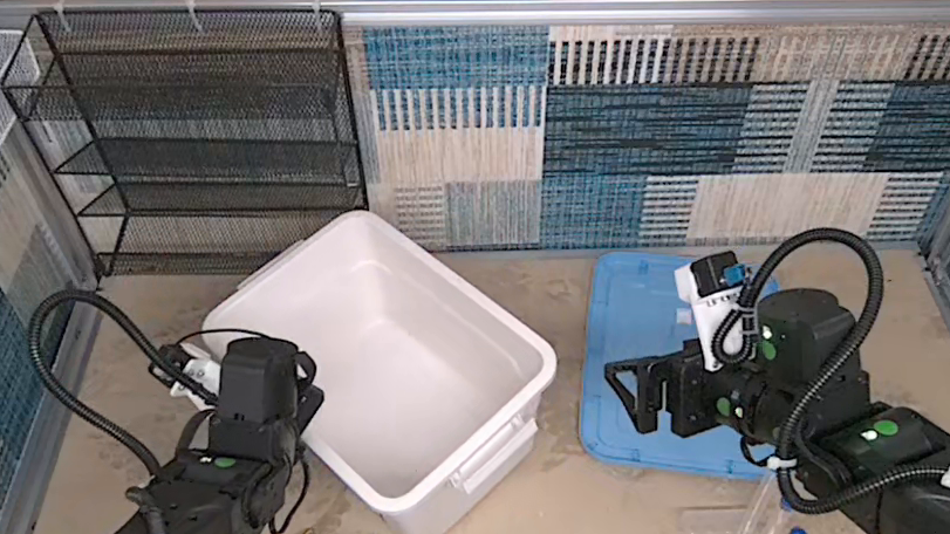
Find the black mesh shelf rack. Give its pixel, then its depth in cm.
(147, 121), 110.6 cm
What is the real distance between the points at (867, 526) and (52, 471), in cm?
87.3
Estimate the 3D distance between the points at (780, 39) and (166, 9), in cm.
69.4
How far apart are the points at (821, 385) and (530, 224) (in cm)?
67.5
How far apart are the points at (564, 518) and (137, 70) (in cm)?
71.9
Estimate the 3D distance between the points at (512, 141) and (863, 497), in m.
0.701
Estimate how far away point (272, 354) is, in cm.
70.2
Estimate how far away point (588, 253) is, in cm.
127.7
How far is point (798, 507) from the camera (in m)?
0.605
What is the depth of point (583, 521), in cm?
96.0
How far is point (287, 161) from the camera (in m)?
1.155
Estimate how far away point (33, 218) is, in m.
1.138
